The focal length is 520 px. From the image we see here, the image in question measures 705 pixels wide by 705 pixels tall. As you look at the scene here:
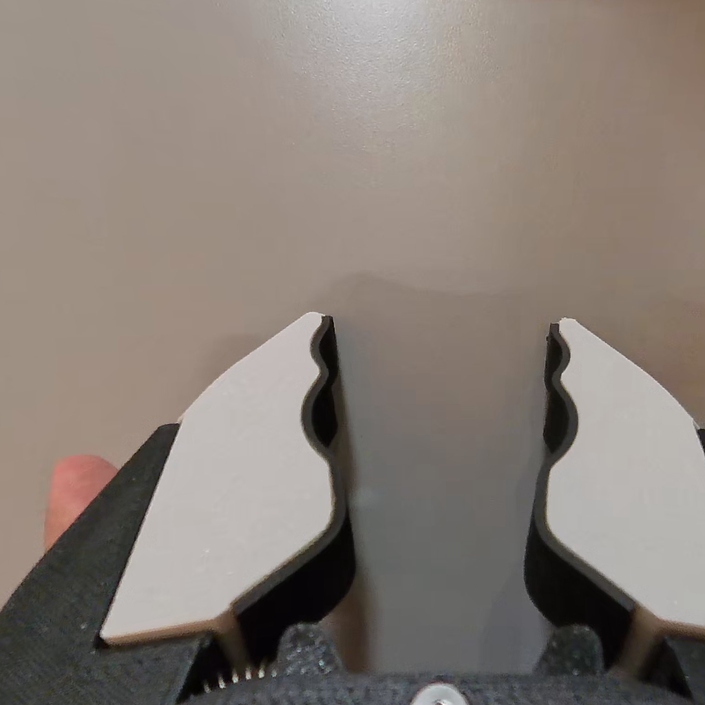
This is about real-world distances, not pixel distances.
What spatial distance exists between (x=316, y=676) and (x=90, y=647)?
28 millimetres

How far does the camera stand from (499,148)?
15.1 cm

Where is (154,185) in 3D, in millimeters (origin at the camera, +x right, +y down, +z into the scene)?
(-54, -48, 165)

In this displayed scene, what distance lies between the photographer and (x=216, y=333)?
0.15 meters

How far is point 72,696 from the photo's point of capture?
0.06 m

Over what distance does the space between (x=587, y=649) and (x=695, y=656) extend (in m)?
0.01

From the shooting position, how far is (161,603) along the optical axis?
0.226 feet

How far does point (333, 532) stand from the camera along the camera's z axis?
7.4cm

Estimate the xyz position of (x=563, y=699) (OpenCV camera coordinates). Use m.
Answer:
(0.021, 0.034, 0.047)

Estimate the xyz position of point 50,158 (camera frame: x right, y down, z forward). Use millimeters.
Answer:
(-83, -56, 171)

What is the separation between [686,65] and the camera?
0.479 ft

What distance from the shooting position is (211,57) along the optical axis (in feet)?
0.56

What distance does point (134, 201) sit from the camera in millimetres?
165

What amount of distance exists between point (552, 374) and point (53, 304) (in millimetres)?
137

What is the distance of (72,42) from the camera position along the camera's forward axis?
7.00 inches
